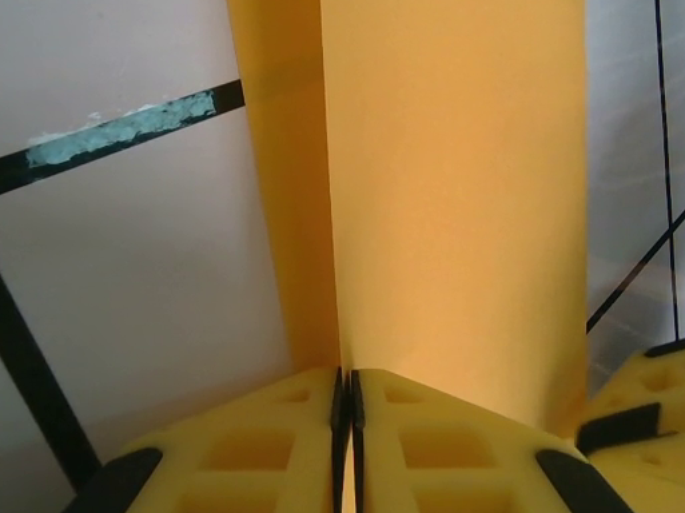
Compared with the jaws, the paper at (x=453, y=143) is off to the right.
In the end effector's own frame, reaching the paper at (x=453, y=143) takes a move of 0.8 inches right, 1.4 inches up and 1.3 inches forward.
